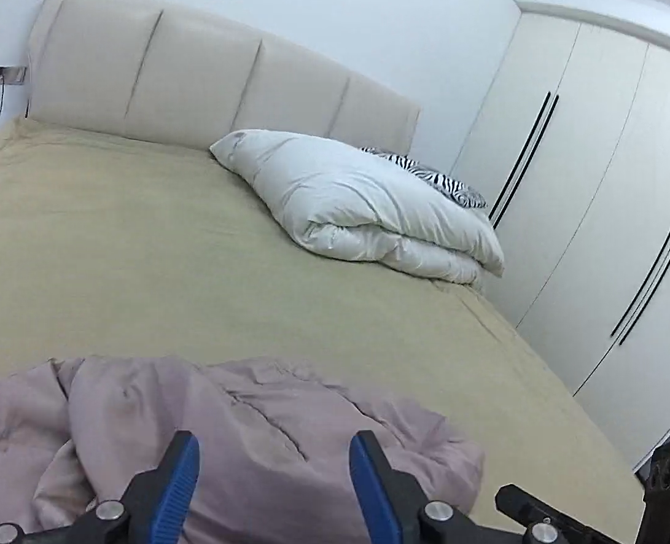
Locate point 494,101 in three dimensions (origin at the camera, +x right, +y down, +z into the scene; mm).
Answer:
(1069, -1140, 2147)

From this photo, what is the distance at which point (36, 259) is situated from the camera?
0.426 m

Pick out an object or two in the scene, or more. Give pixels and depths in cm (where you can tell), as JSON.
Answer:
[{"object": "padded headboard", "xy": [181, 69], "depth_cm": 125.7}, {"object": "tan bedspread", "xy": [89, 247], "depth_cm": 51.6}, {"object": "folded white duvet", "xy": [371, 204], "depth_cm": 92.7}, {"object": "mauve padded jacket", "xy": [212, 456]}]

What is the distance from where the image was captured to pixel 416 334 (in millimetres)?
771

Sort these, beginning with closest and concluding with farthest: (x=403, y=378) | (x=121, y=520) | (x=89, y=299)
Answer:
(x=121, y=520), (x=89, y=299), (x=403, y=378)

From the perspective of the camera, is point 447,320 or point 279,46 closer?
point 447,320

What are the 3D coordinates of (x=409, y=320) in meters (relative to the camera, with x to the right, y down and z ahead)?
(0.167, 0.102, 0.824)

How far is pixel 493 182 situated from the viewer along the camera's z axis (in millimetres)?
2143

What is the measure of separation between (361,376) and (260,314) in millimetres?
181

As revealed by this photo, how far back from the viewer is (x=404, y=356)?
66.3cm

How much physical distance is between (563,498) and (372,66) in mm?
1914

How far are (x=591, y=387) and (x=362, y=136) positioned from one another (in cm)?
164.1

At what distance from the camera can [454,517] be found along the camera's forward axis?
0.234ft

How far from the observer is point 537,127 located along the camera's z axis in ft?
6.218

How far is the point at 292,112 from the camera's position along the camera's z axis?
1536 millimetres

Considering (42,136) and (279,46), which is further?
(279,46)

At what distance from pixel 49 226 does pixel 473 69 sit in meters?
2.379

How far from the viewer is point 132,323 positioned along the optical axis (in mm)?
412
